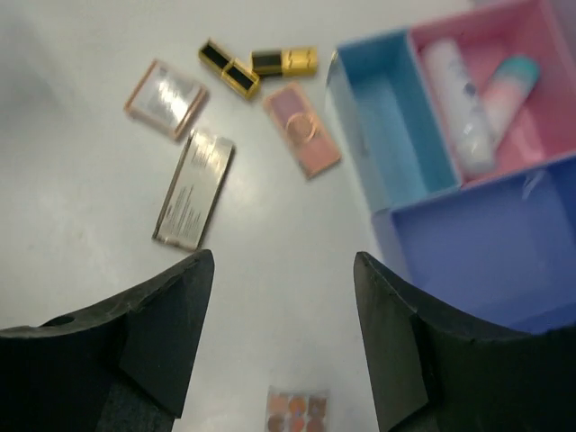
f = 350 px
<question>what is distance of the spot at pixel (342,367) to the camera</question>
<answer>15.1 inches.</answer>
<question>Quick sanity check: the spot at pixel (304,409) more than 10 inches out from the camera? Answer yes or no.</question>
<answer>Yes.</answer>
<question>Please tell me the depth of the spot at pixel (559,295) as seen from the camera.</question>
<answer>15.6 inches.</answer>
